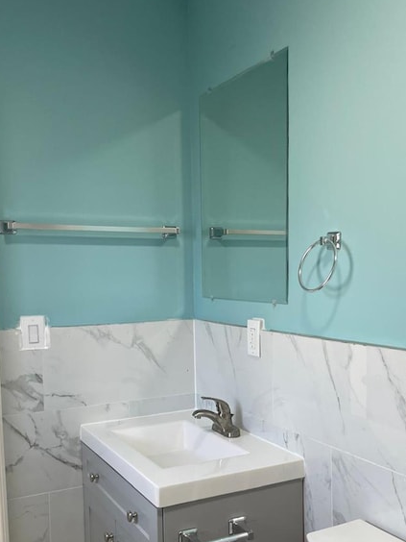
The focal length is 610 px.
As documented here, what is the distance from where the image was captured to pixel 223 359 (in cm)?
223

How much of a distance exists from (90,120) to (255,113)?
2.05ft

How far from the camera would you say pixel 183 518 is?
1.59 meters

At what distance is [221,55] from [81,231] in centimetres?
81

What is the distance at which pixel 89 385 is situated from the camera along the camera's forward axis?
226cm

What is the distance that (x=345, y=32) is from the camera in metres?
1.63

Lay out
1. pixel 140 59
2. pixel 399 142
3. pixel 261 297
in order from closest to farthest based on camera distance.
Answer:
1. pixel 399 142
2. pixel 261 297
3. pixel 140 59

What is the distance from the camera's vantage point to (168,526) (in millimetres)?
1567

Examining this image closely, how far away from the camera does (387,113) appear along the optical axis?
1.49 m

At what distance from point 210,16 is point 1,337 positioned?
138cm

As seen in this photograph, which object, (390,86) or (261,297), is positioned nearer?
(390,86)

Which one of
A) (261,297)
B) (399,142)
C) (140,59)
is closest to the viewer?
(399,142)

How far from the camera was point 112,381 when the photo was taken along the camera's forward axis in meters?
2.30

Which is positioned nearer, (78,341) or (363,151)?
(363,151)

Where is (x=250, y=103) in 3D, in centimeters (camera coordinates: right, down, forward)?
(16, -56, 210)

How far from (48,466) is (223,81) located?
5.01ft

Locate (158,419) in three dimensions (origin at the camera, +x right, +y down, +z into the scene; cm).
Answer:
(-17, 57, 232)

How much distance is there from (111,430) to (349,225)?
1160mm

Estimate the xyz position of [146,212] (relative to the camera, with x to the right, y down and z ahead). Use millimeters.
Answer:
(-216, -220, 2385)

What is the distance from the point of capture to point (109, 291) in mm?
2315

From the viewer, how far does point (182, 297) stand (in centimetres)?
245

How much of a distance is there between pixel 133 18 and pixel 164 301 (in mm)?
1065

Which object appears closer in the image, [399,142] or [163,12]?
[399,142]
